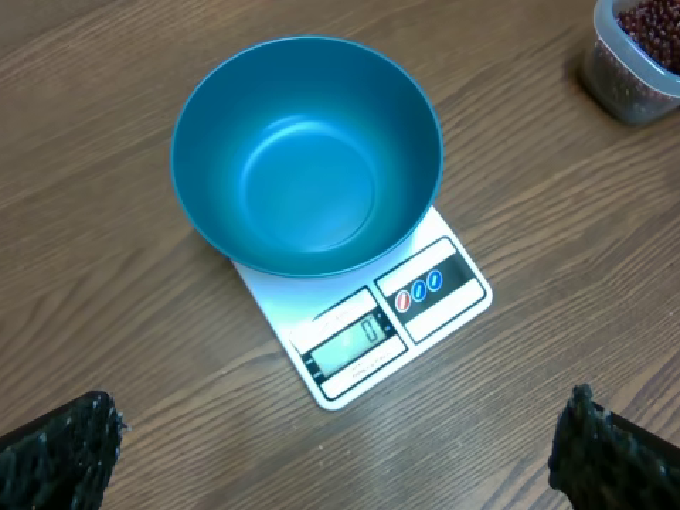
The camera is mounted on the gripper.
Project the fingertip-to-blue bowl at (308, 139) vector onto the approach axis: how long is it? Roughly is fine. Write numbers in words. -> Twenty-nine centimetres
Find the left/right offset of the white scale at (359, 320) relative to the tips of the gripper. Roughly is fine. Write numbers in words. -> Right one centimetre
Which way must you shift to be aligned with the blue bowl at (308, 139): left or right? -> Left
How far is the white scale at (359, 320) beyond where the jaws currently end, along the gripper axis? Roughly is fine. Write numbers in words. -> Twenty-one centimetres
